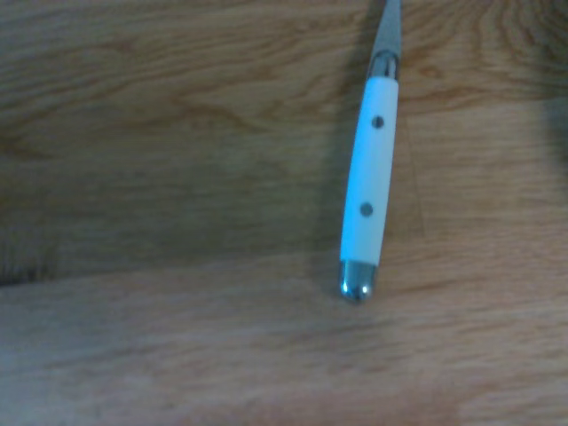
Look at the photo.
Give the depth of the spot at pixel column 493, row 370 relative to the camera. ~20.5 centimetres
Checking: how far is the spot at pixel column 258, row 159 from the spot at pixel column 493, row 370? ~12.7 centimetres
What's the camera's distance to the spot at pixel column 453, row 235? ~21.9 centimetres
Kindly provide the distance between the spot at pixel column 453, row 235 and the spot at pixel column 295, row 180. ~6.9 centimetres
